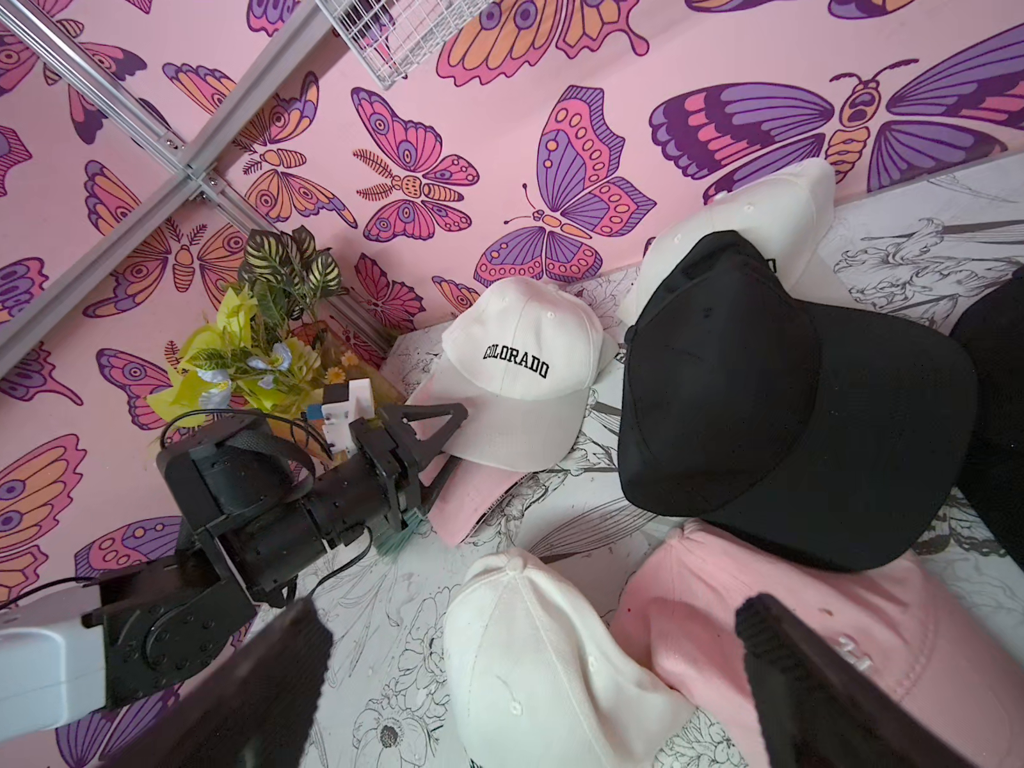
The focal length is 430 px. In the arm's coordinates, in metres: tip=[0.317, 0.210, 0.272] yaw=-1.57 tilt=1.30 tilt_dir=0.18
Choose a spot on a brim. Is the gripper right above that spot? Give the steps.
Brim: pixel (850, 497)
Where the gripper would land: (785, 760)
Offset right in the image ≈ 0.088 m
Offset up in the image ≈ 0.109 m
Image right, in the arm's axes = (cos(yaw), sin(yaw)) = (cos(-1.57), sin(-1.57)) = (0.001, -1.000)
Image up, in the arm's axes = (-sin(yaw), cos(yaw)) = (1.000, 0.001)
Move = offset right × image right + offset up × image up = 0.088 × (0.001, -1.000) + 0.109 × (1.000, 0.001) = (0.109, -0.088) m
New position = tip + move = (0.317, 0.210) + (0.109, -0.088) = (0.426, 0.122) m
Distance to move = √(0.109² + (-0.088)²) = 0.140 m
Lined up (within 0.02 m)? 0.140 ≥ 0.02, so no
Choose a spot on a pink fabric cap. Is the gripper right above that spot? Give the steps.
Pink fabric cap: pixel (884, 614)
Where the gripper would land: (785, 760)
Offset right in the image ≈ 0.076 m
Offset up in the image ≈ 0.048 m
Image right, in the arm's axes = (cos(yaw), sin(yaw)) = (cos(-1.57), sin(-1.57)) = (0.001, -1.000)
Image up, in the arm's axes = (-sin(yaw), cos(yaw)) = (1.000, 0.001)
Move = offset right × image right + offset up × image up = 0.076 × (0.001, -1.000) + 0.048 × (1.000, 0.001) = (0.048, -0.076) m
New position = tip + move = (0.317, 0.210) + (0.048, -0.076) = (0.365, 0.134) m
Distance to move = √(0.048² + (-0.076)²) = 0.090 m
Lined up (within 0.02 m)? 0.090 ≥ 0.02, so no
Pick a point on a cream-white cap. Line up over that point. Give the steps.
Cream-white cap: pixel (778, 212)
Where the gripper would land: (785, 760)
Offset right in the image ≈ 0.138 m
Offset up in the image ≈ 0.327 m
Image right, in the arm's axes = (cos(yaw), sin(yaw)) = (cos(-1.57), sin(-1.57)) = (0.001, -1.000)
Image up, in the arm's axes = (-sin(yaw), cos(yaw)) = (1.000, 0.001)
Move = offset right × image right + offset up × image up = 0.138 × (0.001, -1.000) + 0.327 × (1.000, 0.001) = (0.327, -0.138) m
New position = tip + move = (0.317, 0.210) + (0.327, -0.138) = (0.644, 0.072) m
Distance to move = √(0.327² + (-0.138)²) = 0.355 m
Already lined up (within 0.02 m)? 0.355 ≥ 0.02, so no
